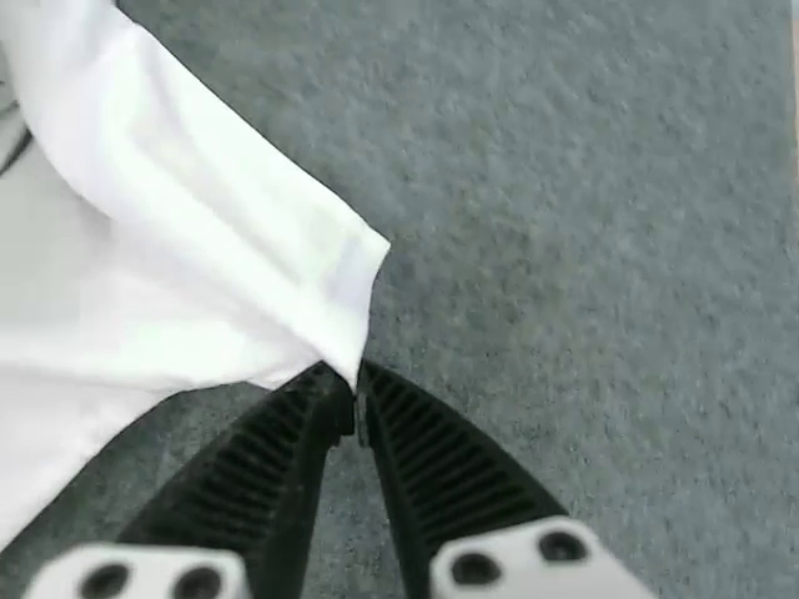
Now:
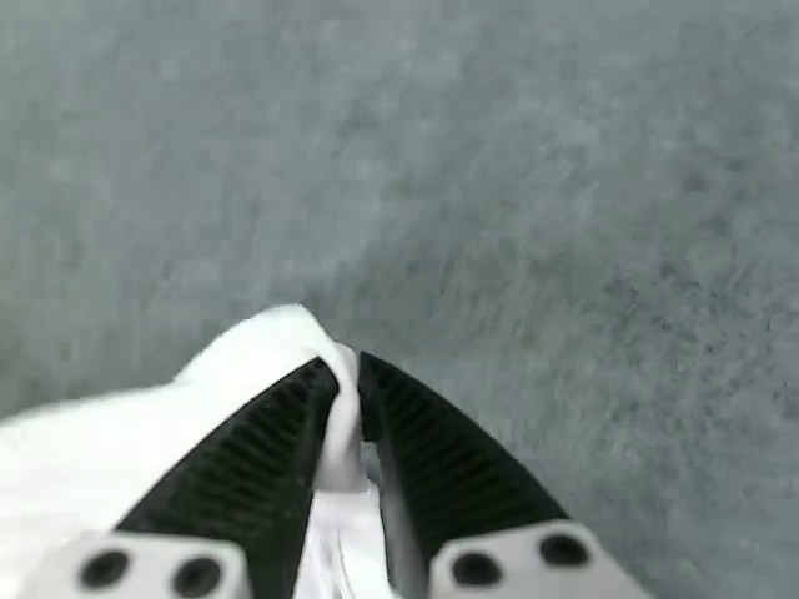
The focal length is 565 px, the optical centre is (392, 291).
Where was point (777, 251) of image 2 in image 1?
[538, 19]
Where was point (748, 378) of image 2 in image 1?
[525, 93]
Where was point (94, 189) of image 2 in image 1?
out of view
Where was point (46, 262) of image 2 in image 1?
out of view
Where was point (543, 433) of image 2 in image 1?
[392, 92]
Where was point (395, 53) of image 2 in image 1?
out of view
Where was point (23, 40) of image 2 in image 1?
out of view
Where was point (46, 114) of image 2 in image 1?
out of view
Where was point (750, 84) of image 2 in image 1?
out of view
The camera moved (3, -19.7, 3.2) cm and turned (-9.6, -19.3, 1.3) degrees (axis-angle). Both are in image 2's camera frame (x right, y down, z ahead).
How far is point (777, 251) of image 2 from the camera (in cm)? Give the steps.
Same point in image 1: (538, 19)
Lens distortion: small
Without the rotation = (538, 19) rotated by (9.6, 19.3, -1.3) degrees = (794, -180)
Disparity in y = -180 - 251 = -431 px
Pixels from centre = -180 - 291 = -471 px
Depth = (focal length * move down - pixels from centre * move ahead) / disparity = (565 * (-19.7) - (-471) * 3.2) / (-431) = (-11130.5 - (-1507.2)) / (-431) = -9623.3 / (-431) = 22.3 cm
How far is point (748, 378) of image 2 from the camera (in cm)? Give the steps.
Same point in image 1: (525, 93)
Lens distortion: small
Without the rotation = (525, 93) rotated by (9.6, 19.3, -1.3) degrees = (769, -72)
Disparity in y = -72 - 378 = -450 px
Pixels from centre = -72 - 291 = -363 px
Depth = (focal length * move down - pixels from centre * move ahead) / disparity = (565 * (-19.7) - (-363) * 3.2) / (-450) = (-11130.5 - (-1161.6)) / (-450) = -9968.9 / (-450) = 22.2 cm
